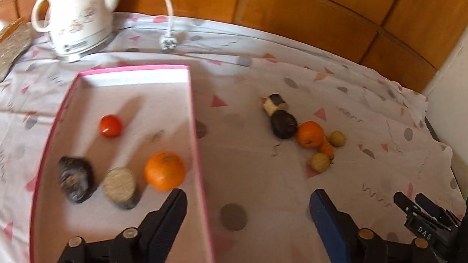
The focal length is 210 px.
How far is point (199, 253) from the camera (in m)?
0.17
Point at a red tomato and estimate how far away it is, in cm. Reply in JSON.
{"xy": [110, 127], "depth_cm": 20.0}
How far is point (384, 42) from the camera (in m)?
0.47
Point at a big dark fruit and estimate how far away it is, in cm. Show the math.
Position in the image: (282, 122)
Edge pixels: (283, 110), (283, 139)
Size in the image = 139 − 110 = 29 px
Real size ≈ 4.1 cm
Distance = focal length × real size / size in the image = 210 × 4.1 / 29 = 29.7 cm
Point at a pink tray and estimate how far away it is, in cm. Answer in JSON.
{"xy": [152, 98], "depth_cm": 26.7}
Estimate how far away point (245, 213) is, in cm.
20.8
